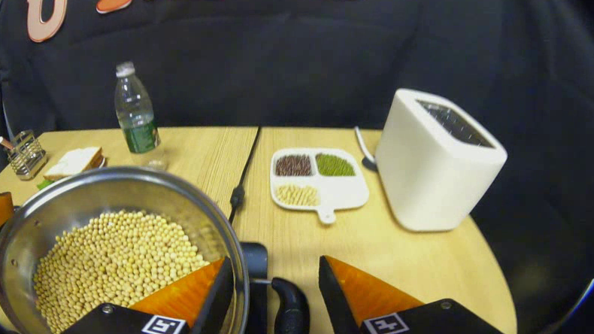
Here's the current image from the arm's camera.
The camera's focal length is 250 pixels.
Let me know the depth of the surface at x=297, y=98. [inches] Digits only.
24.3
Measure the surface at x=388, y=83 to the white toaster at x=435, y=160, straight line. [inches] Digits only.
16.9
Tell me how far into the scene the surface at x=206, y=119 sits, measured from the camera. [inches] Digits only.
24.8
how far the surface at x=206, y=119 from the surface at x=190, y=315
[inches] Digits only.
24.8
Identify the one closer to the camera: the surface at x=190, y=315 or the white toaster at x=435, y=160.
surface at x=190, y=315
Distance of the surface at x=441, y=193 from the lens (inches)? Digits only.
11.1
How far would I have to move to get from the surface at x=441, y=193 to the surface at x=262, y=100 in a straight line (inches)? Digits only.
19.2
